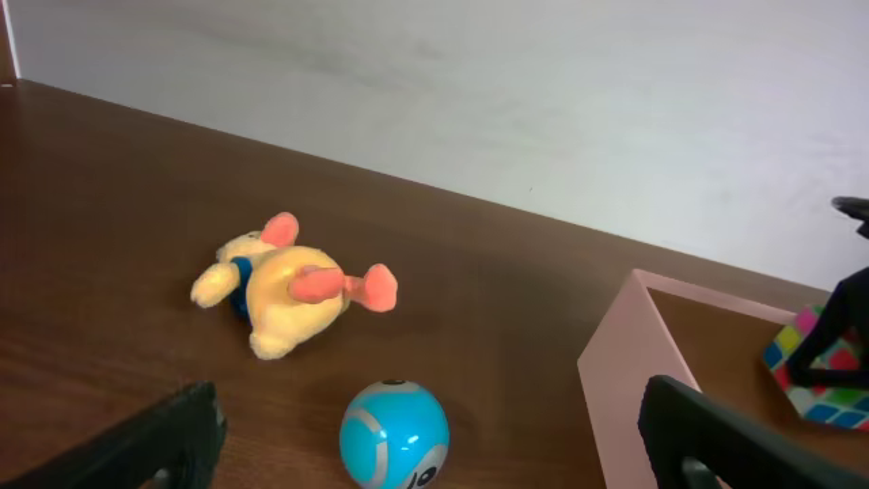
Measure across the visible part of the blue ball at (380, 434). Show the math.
True size ~ 5.6 cm
Endpoints: (340, 434), (448, 434)
Size in the image = 448 - 340 = 108 px
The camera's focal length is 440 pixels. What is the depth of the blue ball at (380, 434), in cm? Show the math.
Distance from the camera = focal length * true size / size in the image = 440 * 5.6 / 108 = 22.8 cm
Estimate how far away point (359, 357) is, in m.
0.320
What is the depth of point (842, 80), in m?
0.532
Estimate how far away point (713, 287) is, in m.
0.576
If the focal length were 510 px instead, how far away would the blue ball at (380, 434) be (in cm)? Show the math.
Distance from the camera = focal length * true size / size in the image = 510 * 5.6 / 108 = 26.4 cm
